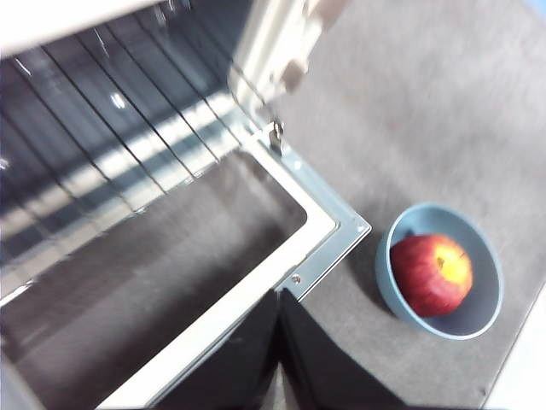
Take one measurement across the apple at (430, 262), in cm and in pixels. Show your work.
True size ≈ 7.0 cm
Opposite edges: (423, 234), (444, 314)
Apparent size = √((444 − 423)² + (314 − 234)²) = 83 px
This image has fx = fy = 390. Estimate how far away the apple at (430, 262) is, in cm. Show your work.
Distance = focal length × true size / apparent size = 390 × 7.0 / 83 = 32.9 cm
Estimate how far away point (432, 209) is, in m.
0.38
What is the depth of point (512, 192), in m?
0.50
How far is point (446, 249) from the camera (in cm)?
34.4
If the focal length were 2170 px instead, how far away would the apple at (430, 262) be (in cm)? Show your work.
Distance = focal length × true size / apparent size = 2170 × 7.0 / 83 = 183.0 cm
